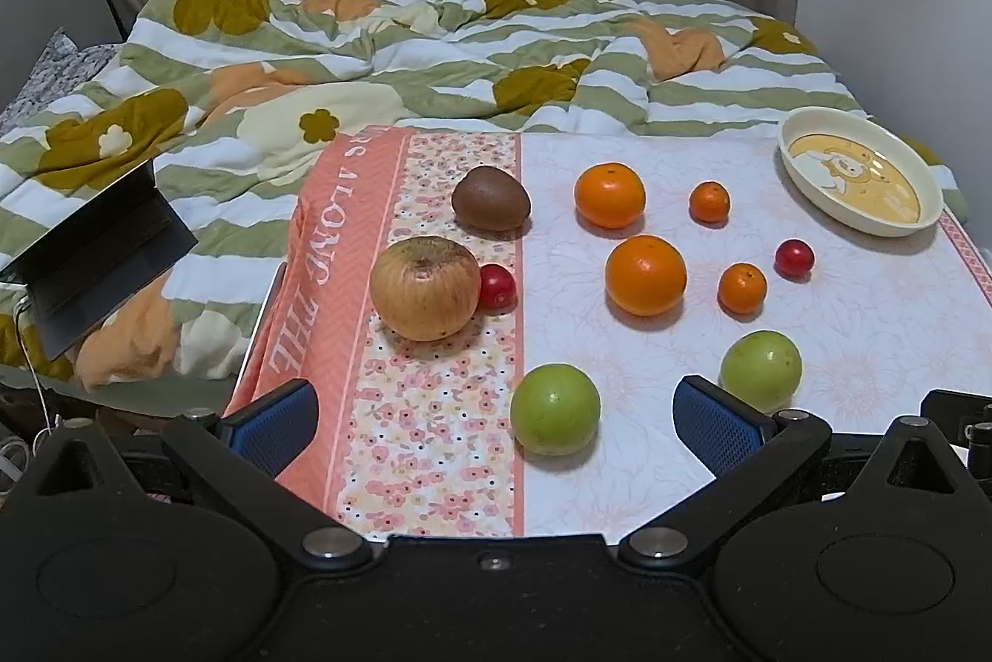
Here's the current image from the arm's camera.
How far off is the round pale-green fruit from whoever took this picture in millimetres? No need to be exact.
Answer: roughly 287 mm
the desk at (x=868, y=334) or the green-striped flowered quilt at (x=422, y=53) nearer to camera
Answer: the desk
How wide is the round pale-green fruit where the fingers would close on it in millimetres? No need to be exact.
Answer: roughly 50 mm
